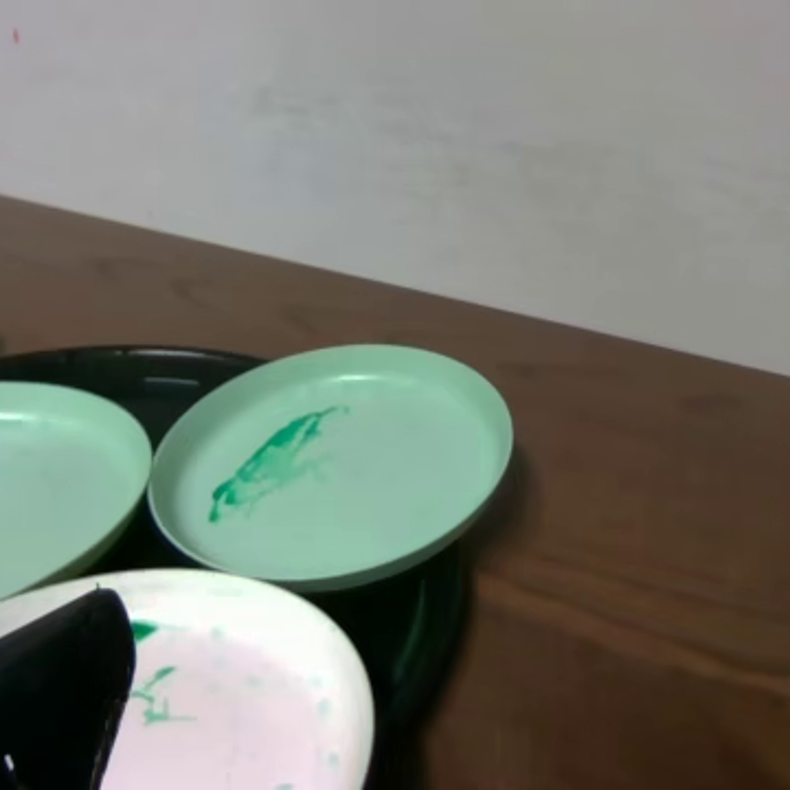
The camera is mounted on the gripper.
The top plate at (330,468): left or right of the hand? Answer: left
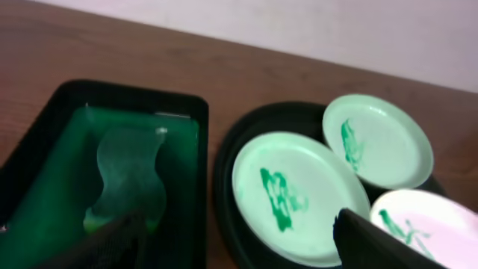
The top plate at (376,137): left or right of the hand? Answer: right
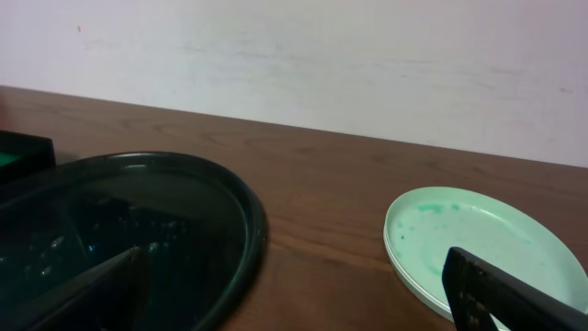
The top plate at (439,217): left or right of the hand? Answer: right
